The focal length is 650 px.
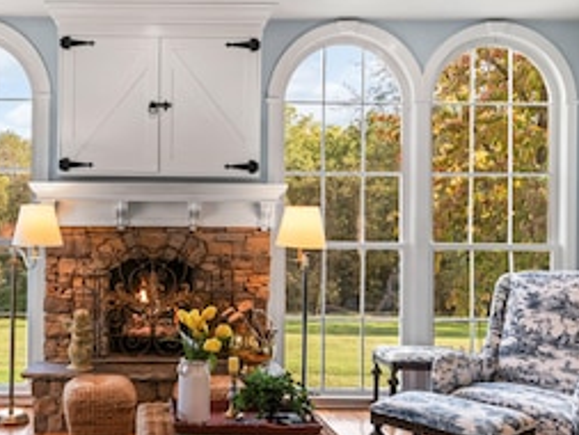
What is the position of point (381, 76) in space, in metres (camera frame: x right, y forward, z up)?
(0.62, 5.11, 1.03)

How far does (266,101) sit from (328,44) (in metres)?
0.64

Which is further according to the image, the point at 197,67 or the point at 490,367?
the point at 197,67

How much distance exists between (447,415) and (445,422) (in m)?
0.03

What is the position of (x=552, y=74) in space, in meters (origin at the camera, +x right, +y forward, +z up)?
(1.84, 5.34, 1.03)

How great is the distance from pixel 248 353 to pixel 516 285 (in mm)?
1534

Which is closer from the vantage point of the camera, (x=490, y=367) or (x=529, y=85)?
(x=490, y=367)

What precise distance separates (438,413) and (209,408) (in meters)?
1.08

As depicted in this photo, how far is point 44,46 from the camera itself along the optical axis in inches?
176

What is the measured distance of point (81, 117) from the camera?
437cm

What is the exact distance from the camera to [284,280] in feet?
15.7

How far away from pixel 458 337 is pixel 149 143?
8.81 ft

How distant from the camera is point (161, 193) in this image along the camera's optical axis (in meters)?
4.42

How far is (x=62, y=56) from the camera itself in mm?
4346

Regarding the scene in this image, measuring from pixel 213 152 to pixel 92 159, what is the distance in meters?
0.85

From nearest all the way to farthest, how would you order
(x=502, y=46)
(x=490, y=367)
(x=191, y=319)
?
(x=191, y=319)
(x=490, y=367)
(x=502, y=46)

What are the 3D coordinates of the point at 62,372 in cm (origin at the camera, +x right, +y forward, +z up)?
(-143, 383, -97)

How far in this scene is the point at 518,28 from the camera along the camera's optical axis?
17.0 feet

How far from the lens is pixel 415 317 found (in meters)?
5.03

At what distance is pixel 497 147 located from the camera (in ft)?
17.4

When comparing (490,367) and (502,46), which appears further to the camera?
(502,46)

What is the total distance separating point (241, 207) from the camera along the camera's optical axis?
180 inches

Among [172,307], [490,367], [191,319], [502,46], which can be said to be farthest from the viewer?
[502,46]
